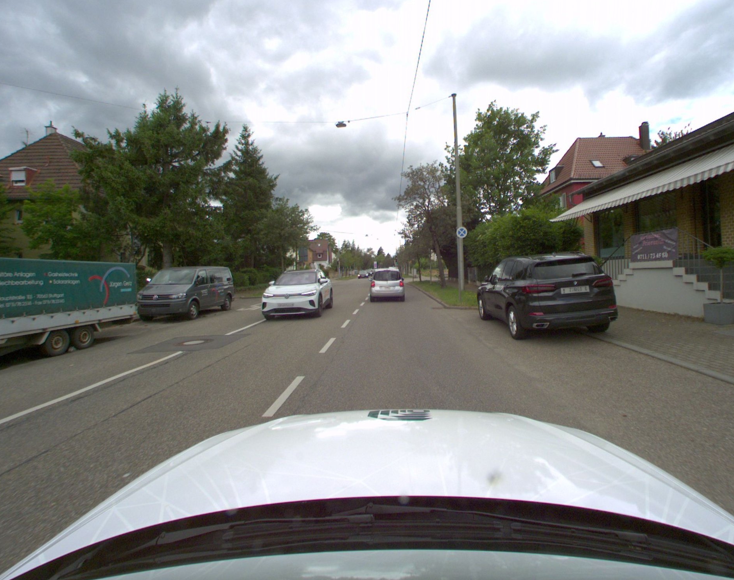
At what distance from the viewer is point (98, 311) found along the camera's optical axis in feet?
31.8

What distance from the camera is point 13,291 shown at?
7652 millimetres

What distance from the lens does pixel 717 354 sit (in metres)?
5.42

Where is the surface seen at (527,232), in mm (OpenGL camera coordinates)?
(7231, 2544, -16362)

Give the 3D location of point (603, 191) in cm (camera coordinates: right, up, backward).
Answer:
(928, 380, -1397)

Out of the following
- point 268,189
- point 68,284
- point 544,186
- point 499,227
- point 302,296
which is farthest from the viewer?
point 268,189

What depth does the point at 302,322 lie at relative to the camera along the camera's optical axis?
11869mm

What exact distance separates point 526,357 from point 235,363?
5164mm

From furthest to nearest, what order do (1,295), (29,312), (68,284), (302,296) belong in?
1. (302,296)
2. (68,284)
3. (29,312)
4. (1,295)

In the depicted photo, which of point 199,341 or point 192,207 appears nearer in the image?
point 199,341

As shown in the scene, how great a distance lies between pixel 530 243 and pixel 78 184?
2589cm

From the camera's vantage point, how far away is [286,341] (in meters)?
8.79

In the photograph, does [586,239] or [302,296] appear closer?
[302,296]

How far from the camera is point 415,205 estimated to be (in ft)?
71.0

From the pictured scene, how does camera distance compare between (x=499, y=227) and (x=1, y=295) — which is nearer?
(x=1, y=295)

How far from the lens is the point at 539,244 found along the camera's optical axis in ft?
54.1

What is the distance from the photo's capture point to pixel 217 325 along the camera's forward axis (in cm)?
1257

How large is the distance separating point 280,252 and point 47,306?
2904 centimetres

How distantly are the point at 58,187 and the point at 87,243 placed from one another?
258 inches

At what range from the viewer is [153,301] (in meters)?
13.7

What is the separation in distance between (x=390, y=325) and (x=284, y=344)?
3095 mm

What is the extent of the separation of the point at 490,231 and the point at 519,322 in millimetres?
13670

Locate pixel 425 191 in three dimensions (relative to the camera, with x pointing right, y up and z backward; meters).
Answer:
(3.61, 5.87, -22.36)
